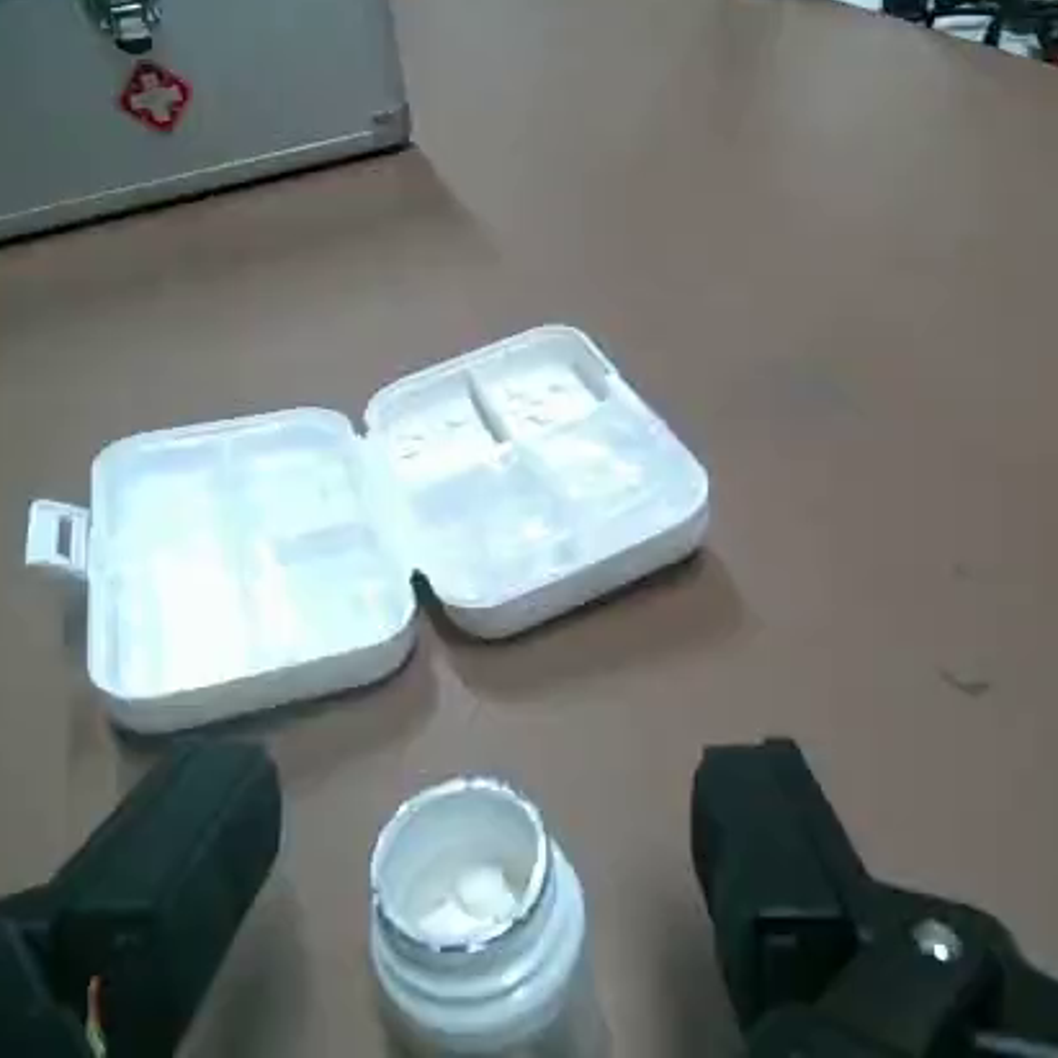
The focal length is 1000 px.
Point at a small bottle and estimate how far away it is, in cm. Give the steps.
Location: (477, 897)
Endpoints: (371, 941), (582, 908)
Span in pixels = sqrt((582 - 371)**2 + (941 - 908)**2) = 214 px
Physical span ~ 3.1 cm
Distance from the camera = focal length * physical span / span in pixels = 1000 * 3.1 / 214 = 14.5 cm
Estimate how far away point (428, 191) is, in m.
0.49
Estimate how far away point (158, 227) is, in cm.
49.1
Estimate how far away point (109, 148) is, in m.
0.48
